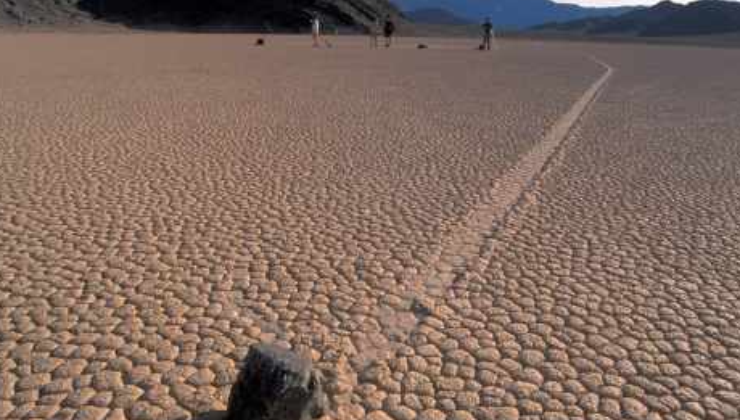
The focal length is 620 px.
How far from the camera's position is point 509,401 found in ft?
10.9

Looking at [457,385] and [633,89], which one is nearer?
[457,385]

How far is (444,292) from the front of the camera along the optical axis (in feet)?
15.3

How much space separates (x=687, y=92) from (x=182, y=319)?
15.5 m

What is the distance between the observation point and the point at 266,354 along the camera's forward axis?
3.06m

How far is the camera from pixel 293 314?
4315mm

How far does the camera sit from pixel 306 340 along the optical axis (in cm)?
399

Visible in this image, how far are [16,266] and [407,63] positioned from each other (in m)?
19.8

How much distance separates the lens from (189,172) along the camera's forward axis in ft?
25.5

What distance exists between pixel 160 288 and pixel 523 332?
267 cm

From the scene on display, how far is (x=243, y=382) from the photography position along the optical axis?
10.1 ft

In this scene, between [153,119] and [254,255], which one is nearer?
[254,255]

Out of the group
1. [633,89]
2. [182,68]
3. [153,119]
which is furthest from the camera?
[182,68]

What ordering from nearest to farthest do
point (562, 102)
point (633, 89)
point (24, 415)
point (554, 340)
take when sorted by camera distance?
point (24, 415) < point (554, 340) < point (562, 102) < point (633, 89)

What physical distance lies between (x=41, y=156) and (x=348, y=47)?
27.0 m

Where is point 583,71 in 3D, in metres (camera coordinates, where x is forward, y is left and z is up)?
(21.02, -7.35, 4.77)

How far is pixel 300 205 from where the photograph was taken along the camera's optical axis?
6580 millimetres

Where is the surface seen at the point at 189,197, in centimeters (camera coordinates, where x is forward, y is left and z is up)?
(684, 195, 14)

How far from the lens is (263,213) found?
6.31 m

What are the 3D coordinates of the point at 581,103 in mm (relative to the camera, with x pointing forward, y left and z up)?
(13577, -4717, 2366)

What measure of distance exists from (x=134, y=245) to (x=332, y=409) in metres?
2.97

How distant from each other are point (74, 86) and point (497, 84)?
1061 cm

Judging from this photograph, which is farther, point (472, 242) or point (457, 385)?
point (472, 242)
